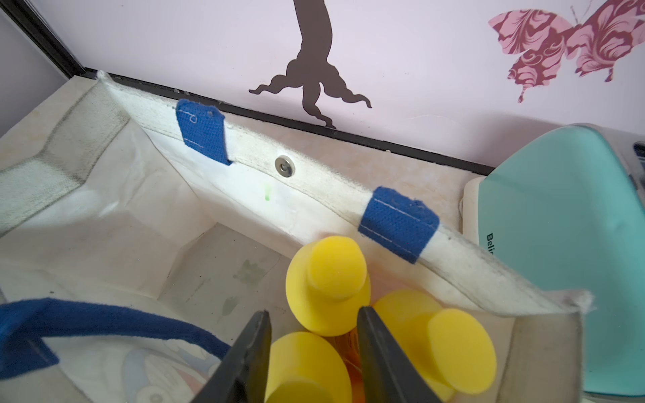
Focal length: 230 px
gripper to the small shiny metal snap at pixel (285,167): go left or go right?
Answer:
My answer: left.
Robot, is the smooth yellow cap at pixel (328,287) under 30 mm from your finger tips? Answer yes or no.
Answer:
Yes
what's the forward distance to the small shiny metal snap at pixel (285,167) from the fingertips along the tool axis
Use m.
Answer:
Looks like 0.082 m.
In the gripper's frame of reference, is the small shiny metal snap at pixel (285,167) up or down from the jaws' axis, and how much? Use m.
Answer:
The gripper should go 0.035 m up.
